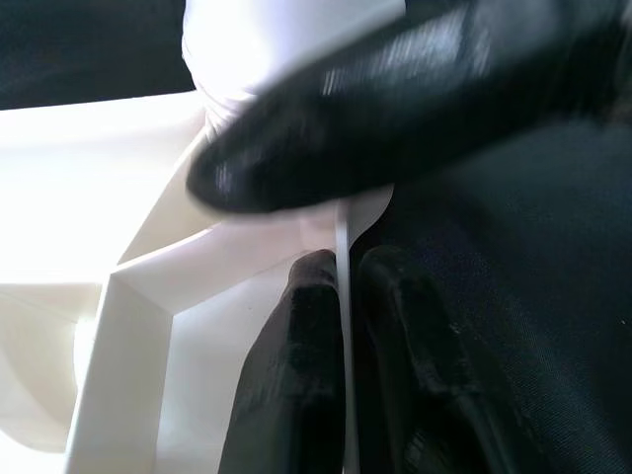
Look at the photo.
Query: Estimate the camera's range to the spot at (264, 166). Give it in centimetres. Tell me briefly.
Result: Looks like 7.3cm.
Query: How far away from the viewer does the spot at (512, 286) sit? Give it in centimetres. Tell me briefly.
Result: Maybe 13.3cm.
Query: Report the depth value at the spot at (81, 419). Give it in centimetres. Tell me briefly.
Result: Approximately 9.7cm.
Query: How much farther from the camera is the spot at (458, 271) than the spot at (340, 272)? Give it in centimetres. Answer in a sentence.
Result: The spot at (458, 271) is farther by 4.7cm.
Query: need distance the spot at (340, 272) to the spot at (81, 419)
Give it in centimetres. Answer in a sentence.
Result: It's about 7.3cm.
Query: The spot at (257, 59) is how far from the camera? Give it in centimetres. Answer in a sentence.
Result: It's 8.9cm away.
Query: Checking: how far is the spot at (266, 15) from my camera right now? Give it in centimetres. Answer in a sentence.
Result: The camera is 8.5cm from the spot at (266, 15).
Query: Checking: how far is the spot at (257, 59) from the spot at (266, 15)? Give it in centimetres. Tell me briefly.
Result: About 0.9cm.
